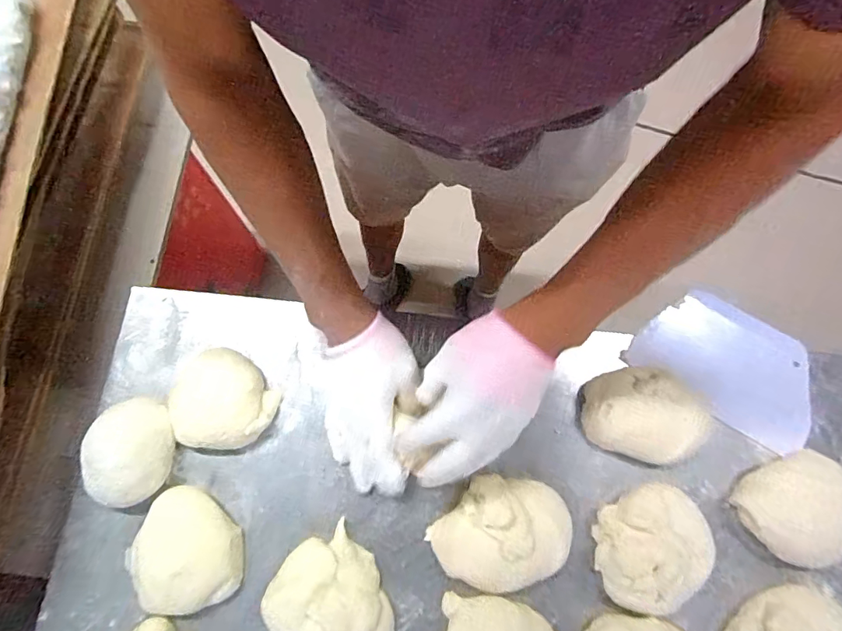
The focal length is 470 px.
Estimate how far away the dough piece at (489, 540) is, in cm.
45.1
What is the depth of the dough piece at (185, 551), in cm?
45.4
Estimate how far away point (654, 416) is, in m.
0.46
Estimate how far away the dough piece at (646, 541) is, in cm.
43.9
